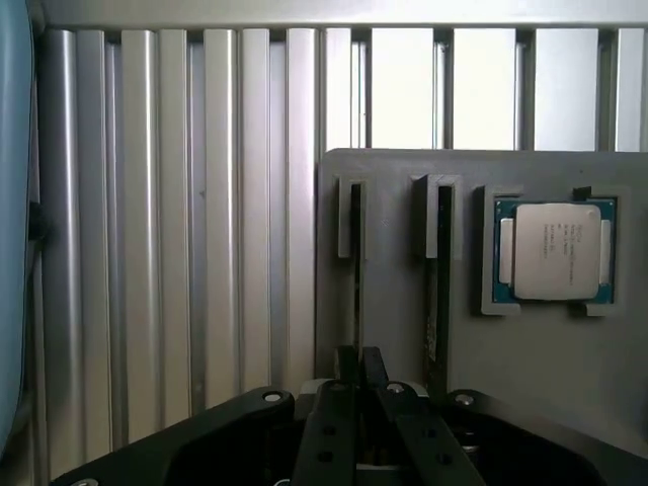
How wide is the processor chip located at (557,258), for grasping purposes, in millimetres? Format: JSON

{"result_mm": 38}

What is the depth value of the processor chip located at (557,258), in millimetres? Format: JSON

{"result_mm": 172}

